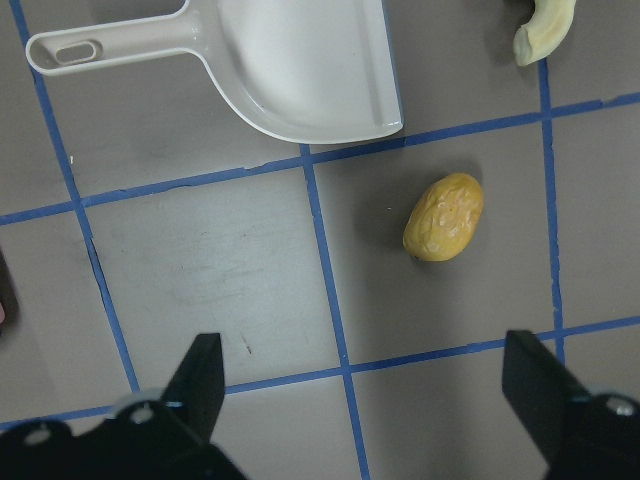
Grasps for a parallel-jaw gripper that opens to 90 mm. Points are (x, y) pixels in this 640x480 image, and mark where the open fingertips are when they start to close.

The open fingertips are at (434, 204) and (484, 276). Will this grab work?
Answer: No

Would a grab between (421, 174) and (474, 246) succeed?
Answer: Yes

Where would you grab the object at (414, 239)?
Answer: [[405, 201], [478, 232]]

